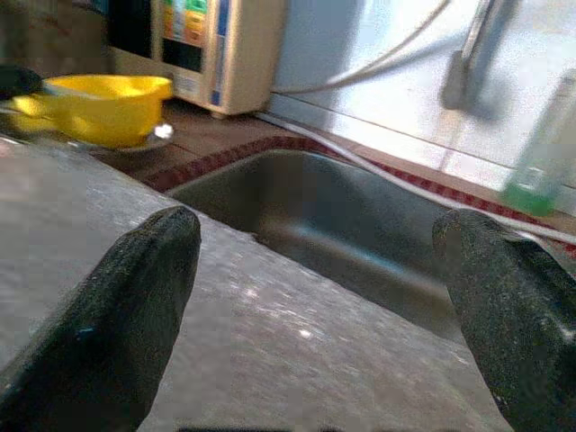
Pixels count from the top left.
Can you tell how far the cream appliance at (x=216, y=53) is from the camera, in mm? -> About 464 mm
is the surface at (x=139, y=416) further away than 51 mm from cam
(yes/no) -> Yes
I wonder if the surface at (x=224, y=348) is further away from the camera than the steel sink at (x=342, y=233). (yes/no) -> No
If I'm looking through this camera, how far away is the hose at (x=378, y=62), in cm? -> About 53.2 cm
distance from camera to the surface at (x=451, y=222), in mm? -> About 96 mm
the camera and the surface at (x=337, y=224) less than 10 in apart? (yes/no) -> No
